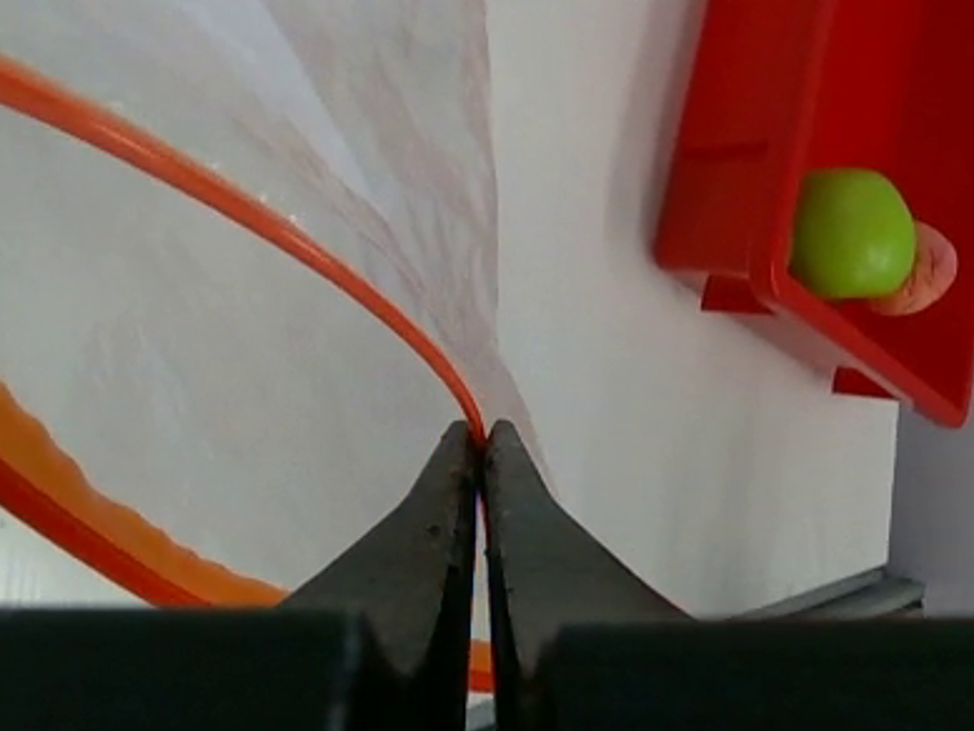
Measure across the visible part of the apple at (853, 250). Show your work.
Actual span ≈ 7.1 cm
Edges: (853, 168), (853, 296)
Span in pixels = 296 - 168 = 128 px
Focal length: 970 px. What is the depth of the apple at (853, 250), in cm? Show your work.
Depth = focal length × actual span / span in pixels = 970 × 7.1 / 128 = 53.8 cm
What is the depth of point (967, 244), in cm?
66.7
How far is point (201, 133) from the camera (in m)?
0.312
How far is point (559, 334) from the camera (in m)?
0.451
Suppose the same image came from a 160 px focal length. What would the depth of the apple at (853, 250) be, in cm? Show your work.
Depth = focal length × actual span / span in pixels = 160 × 7.1 / 128 = 8.9 cm
